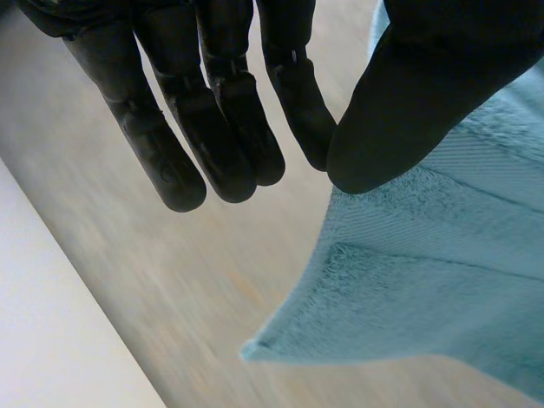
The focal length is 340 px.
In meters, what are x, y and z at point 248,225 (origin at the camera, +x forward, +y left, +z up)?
(0.618, 0.042, -0.039)

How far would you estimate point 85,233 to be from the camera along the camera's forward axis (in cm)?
70.8

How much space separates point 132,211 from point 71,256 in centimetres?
16.3

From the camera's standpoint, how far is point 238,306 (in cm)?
57.4

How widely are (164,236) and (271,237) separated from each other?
0.212 m

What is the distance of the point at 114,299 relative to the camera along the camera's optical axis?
0.645 m

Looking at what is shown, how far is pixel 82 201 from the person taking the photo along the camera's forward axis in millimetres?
733

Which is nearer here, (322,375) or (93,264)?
(322,375)

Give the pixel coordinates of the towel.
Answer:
(446, 290)

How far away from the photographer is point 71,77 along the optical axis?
86.0 cm

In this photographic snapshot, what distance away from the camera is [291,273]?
56.8cm

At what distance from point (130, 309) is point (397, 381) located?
0.472m

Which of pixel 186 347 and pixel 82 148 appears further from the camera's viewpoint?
pixel 82 148

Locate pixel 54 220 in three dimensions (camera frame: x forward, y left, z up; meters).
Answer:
(0.738, 0.475, -0.037)

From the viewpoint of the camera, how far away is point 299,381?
50.7cm

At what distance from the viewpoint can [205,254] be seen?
621mm

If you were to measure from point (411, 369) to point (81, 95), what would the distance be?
90.3cm
